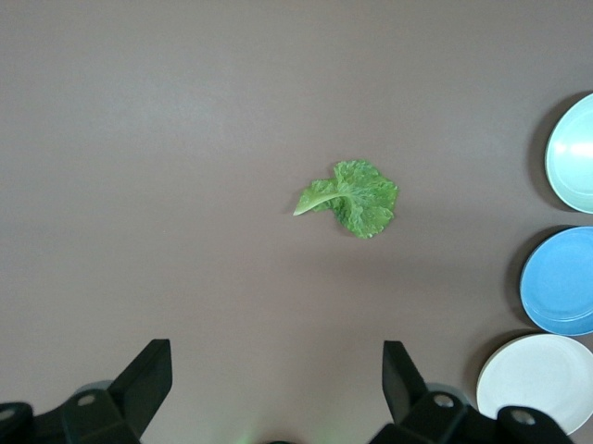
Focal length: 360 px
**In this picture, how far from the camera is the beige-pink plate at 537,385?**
about 66.5 cm

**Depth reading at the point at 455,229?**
about 61.7 cm

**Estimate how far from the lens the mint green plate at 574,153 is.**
about 58.0 cm

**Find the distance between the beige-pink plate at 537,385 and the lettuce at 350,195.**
about 50.8 cm

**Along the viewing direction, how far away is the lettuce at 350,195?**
about 59.0 cm

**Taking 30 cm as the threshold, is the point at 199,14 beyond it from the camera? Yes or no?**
yes

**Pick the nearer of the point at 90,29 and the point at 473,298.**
the point at 90,29

